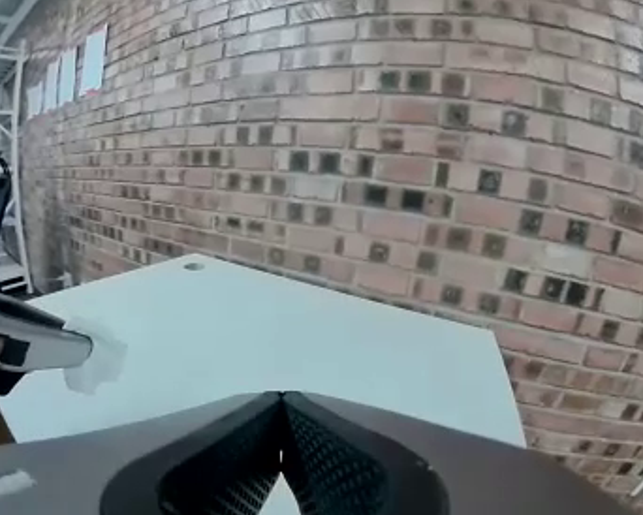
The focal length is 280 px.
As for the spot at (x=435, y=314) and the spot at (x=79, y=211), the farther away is the spot at (x=79, y=211).
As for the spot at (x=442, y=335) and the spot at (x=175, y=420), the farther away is the spot at (x=442, y=335).
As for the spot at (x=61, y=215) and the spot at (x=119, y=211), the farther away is the spot at (x=61, y=215).
